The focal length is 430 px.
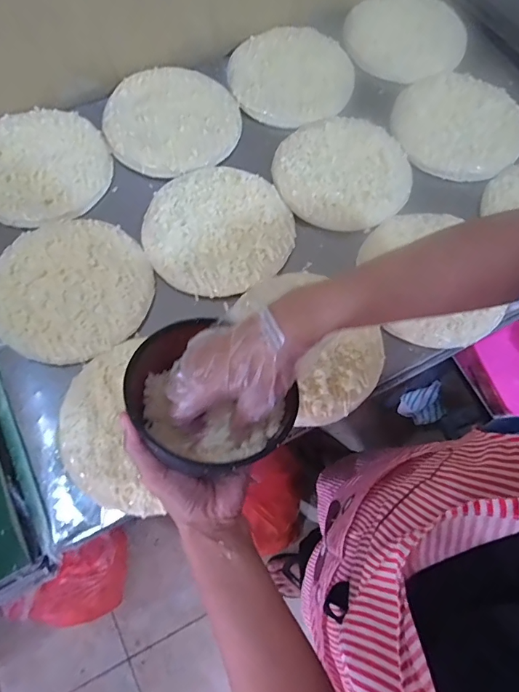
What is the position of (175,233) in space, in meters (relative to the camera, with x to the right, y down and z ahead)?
(-0.114, -0.152, 0.590)

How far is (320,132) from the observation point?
66.0 cm

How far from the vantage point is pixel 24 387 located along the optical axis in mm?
528

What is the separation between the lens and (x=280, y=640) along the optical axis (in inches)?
12.72

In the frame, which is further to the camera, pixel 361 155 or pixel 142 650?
pixel 142 650

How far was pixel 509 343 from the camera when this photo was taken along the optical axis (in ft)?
2.379

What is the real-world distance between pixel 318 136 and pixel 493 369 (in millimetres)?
472

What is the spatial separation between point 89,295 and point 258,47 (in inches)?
20.03

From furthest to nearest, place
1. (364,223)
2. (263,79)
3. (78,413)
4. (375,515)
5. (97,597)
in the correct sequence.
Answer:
(97,597)
(263,79)
(364,223)
(78,413)
(375,515)

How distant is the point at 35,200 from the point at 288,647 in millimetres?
605

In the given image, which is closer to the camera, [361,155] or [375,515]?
[375,515]

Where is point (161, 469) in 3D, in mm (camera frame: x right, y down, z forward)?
(-82, 103, 362)

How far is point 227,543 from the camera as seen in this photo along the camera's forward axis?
36.0 centimetres

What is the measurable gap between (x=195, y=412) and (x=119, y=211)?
0.424 meters

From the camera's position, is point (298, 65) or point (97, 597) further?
point (97, 597)

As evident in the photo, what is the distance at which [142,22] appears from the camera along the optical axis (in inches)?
25.96

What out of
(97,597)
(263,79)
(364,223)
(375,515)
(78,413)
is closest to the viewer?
(375,515)

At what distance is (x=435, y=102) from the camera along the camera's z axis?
674 millimetres

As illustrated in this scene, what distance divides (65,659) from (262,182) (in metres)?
1.218

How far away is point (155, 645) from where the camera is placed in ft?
3.638

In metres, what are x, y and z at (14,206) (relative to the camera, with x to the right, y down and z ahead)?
(-0.340, -0.193, 0.603)

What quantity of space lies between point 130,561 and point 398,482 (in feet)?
3.132

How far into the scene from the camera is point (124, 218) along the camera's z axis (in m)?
0.643
